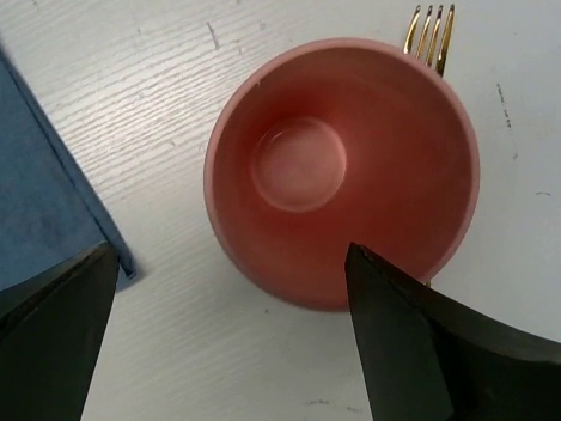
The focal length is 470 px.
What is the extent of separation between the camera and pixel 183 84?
0.262 metres

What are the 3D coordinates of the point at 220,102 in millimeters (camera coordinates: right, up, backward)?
(-34, 62, -265)

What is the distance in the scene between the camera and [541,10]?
27.3cm

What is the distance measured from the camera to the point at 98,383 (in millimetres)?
281

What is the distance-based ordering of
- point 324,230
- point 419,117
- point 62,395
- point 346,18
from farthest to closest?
point 346,18 > point 324,230 > point 419,117 > point 62,395

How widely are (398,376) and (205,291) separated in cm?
19.1

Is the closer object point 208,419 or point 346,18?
point 346,18

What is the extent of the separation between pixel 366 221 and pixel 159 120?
0.425 feet

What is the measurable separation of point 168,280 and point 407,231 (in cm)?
15.1

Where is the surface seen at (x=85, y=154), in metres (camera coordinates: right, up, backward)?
(-0.112, 0.032, -0.262)

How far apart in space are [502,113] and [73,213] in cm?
25.6

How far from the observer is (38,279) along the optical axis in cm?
10.6

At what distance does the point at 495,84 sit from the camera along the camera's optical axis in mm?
277

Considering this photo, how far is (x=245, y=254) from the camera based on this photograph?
0.156 m

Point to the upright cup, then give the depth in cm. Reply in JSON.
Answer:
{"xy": [342, 172], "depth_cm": 28.4}

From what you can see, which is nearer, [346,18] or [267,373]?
[346,18]

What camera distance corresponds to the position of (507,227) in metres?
0.289

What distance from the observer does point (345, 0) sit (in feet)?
0.863
